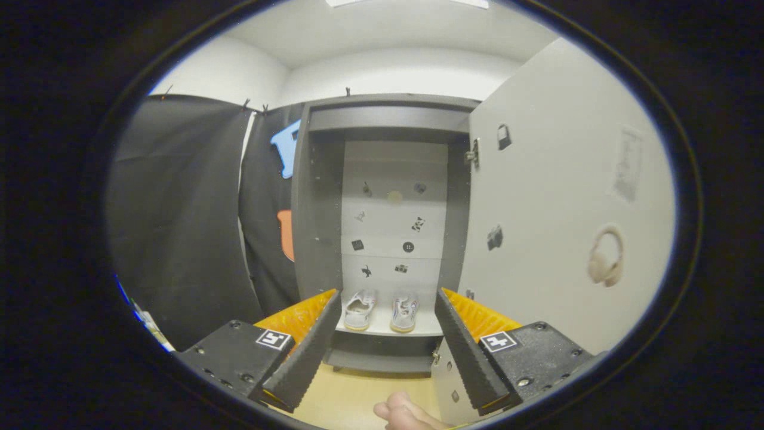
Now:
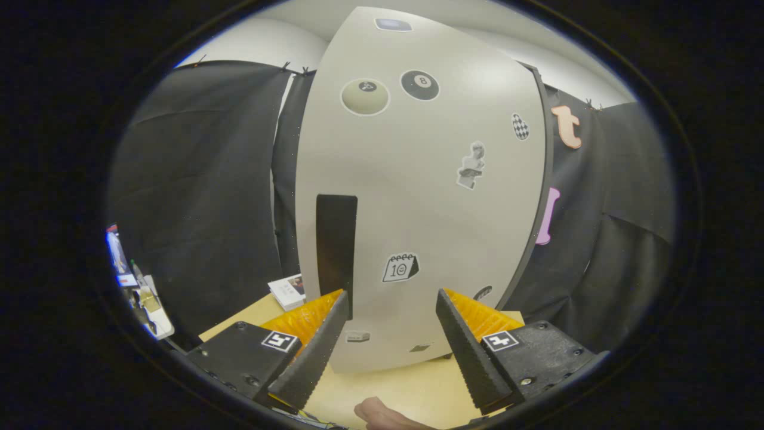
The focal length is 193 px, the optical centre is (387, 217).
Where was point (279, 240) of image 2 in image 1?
[254, 284]
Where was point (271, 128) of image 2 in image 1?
[235, 174]
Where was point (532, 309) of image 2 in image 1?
hidden
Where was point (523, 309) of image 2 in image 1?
hidden
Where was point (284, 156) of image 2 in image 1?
[250, 203]
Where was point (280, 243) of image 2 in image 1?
[256, 287]
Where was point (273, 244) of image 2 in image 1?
[250, 288]
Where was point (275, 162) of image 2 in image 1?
[242, 208]
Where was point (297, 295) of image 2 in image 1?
hidden
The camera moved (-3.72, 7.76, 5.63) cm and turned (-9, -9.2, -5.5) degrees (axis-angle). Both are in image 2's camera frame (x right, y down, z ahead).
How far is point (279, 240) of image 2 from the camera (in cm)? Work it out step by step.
Same point in image 1: (254, 284)
Lens distortion: too large to triangulate
Depth ≈ 97.5 cm
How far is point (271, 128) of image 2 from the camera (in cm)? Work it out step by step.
Same point in image 1: (235, 174)
Lens distortion: too large to triangulate
Depth ≈ 74.6 cm
